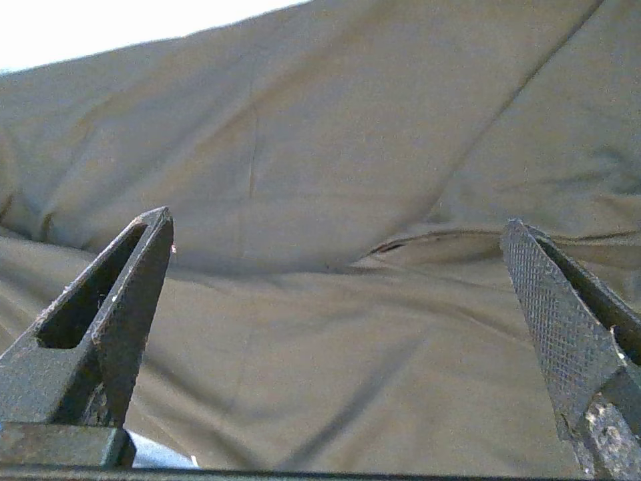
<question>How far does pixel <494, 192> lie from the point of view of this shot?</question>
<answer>Close to 20.9 centimetres.</answer>
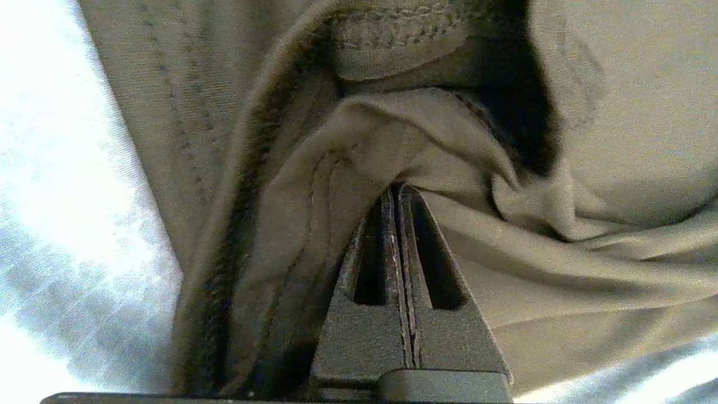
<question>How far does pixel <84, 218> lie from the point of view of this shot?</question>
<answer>Close to 8.8 centimetres.</answer>
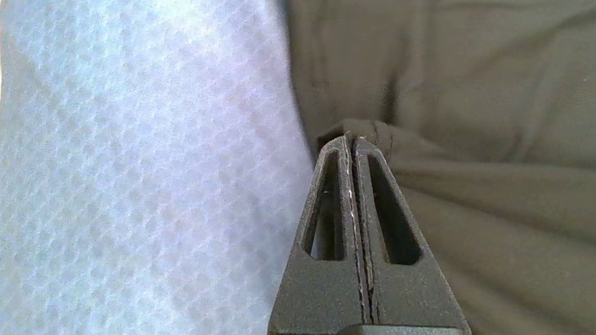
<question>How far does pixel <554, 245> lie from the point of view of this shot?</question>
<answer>Close to 18.3 centimetres.</answer>
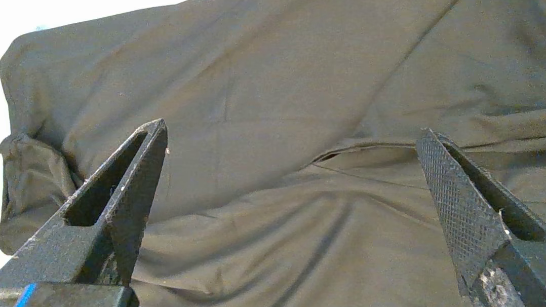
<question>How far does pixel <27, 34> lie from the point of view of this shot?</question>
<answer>Close to 42.0 centimetres.</answer>
